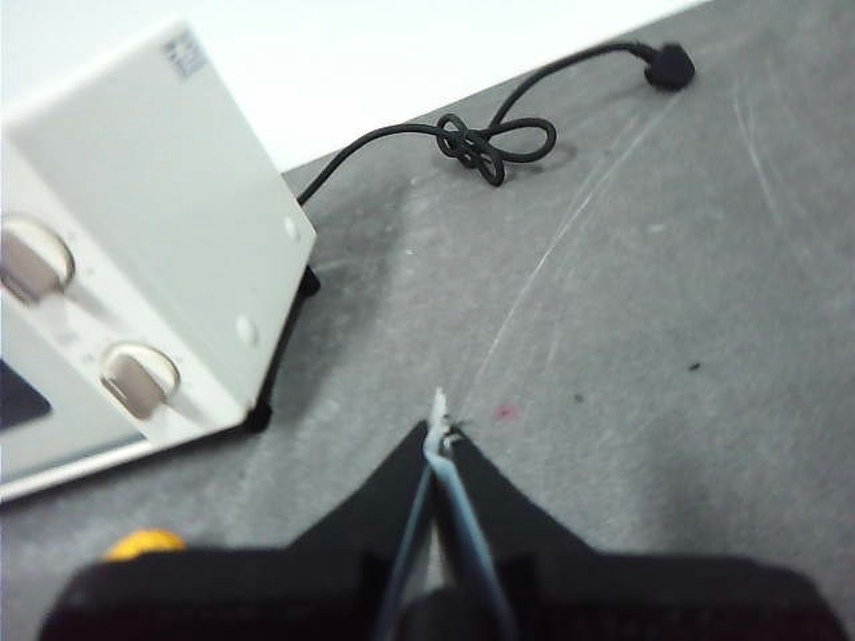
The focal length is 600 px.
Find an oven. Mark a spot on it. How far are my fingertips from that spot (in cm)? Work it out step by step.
Where the fingertips would meet: pixel (437, 434), depth ≈ 13.4 cm
Oven: pixel (162, 200), depth ≈ 30.6 cm
Forward = object depth - fingertip depth = 30.6 - 13.4 = 17.2 cm
Right of the fingertips ≈ -13.9 cm
Down from the fingertips ≈ -8.5 cm
Straight-line distance = √(forward² + right² + down²) = √(17.2² + (-13.9)² + (-8.5)²) = 23.7 cm
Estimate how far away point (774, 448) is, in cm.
22.3
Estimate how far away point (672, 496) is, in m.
0.225
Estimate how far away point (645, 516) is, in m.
0.223
